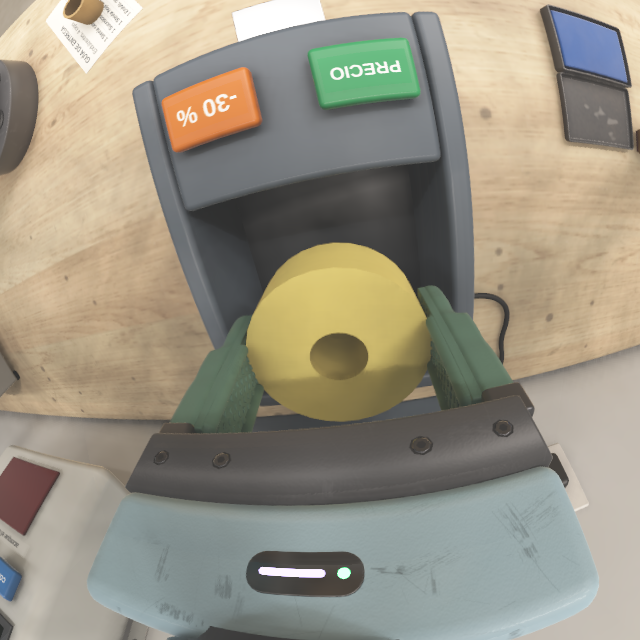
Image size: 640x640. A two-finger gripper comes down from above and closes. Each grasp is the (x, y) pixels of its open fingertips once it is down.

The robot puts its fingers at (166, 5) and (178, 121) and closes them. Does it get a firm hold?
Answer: No

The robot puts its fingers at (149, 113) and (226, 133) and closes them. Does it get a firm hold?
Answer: No

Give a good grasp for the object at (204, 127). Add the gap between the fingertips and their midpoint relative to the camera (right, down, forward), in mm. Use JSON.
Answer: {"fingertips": [[202, 65], [225, 160]], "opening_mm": 55, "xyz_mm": [-53, -104, 125]}

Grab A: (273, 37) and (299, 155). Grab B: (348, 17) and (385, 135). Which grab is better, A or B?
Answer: B

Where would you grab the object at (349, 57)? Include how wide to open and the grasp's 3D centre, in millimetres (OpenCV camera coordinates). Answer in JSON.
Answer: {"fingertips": [[351, 26], [374, 126]], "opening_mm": 55, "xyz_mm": [20, -115, 114]}

